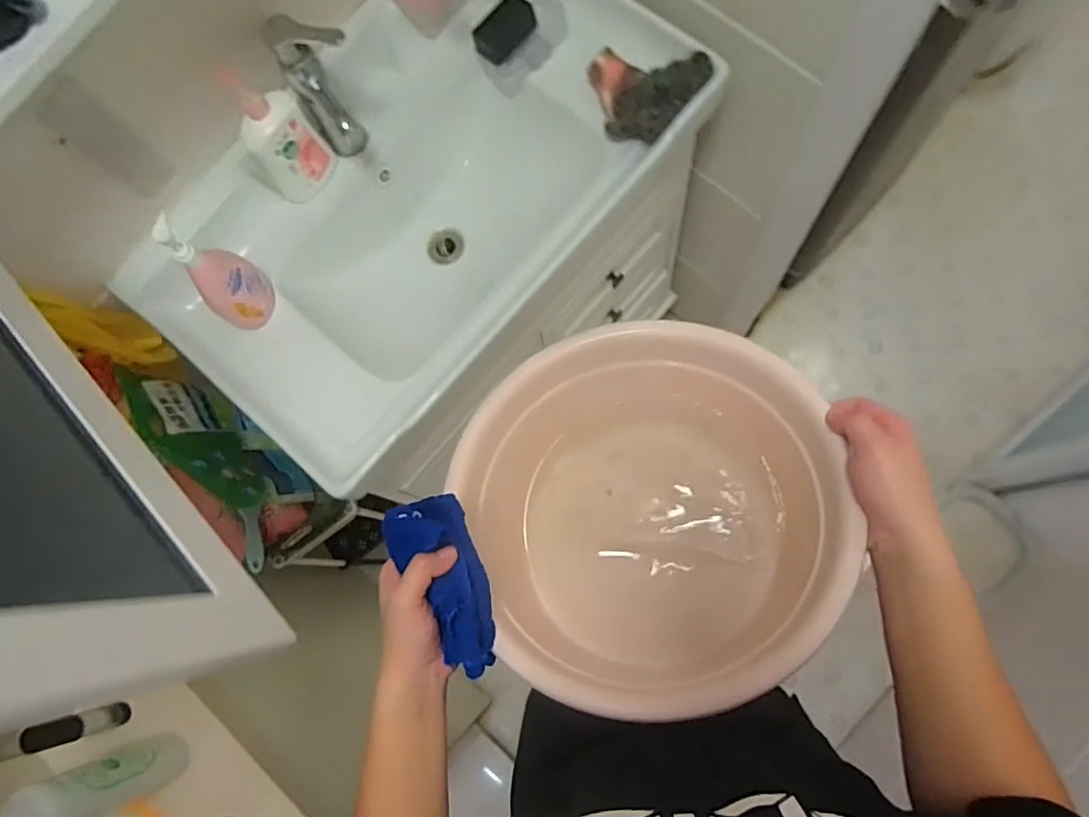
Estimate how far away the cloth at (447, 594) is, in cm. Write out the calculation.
Edges: (414, 501), (478, 678)
Real size ≈ 15.1 cm
Size in the image = √((478 - 414)² + (678 - 501)²) = 188 px
Focal length ≈ 580 px
Depth = focal length × real size / size in the image = 580 × 15.1 / 188 = 46.6 cm
